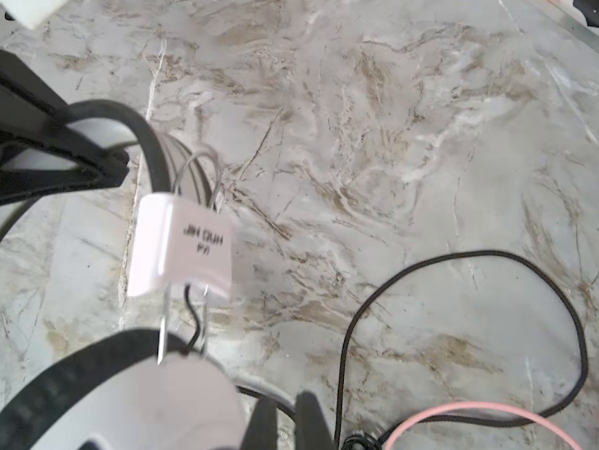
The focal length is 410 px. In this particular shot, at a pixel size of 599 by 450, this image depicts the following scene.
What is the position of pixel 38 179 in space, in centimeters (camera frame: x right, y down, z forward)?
(-14.1, -2.4, 21.8)

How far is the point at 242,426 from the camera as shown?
122 millimetres

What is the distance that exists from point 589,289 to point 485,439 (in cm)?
15.3

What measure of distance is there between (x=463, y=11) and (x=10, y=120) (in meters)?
0.463

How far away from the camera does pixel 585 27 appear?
46.4cm

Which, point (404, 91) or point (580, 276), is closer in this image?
point (580, 276)

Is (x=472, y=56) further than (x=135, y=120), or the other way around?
(x=472, y=56)

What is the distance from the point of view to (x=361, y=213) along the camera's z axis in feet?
1.352

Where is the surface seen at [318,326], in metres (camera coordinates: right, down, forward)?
(0.016, 0.084, 0.390)

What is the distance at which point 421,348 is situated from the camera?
379 millimetres

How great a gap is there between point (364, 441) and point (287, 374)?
0.079 m

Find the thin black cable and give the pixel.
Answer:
(490, 253)

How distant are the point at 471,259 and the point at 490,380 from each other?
0.315ft

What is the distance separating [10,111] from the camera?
18.6 centimetres

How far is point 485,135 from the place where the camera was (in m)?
0.421

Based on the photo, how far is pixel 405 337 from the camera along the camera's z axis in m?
0.382

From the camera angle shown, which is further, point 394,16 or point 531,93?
point 394,16

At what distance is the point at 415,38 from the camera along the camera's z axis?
0.456m
